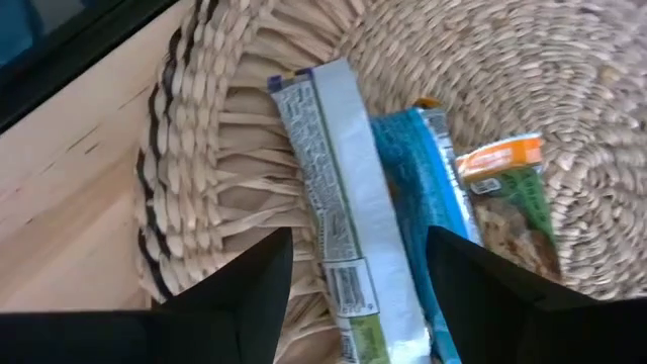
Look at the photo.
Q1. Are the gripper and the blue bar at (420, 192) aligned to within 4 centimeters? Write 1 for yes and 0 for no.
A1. 1

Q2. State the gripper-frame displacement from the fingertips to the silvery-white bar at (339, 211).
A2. You'd move 0.7 centimeters left, 0.6 centimeters up and 0.8 centimeters forward.

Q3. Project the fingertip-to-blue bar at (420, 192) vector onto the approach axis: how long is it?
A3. The blue bar at (420, 192): 1.8 centimeters.

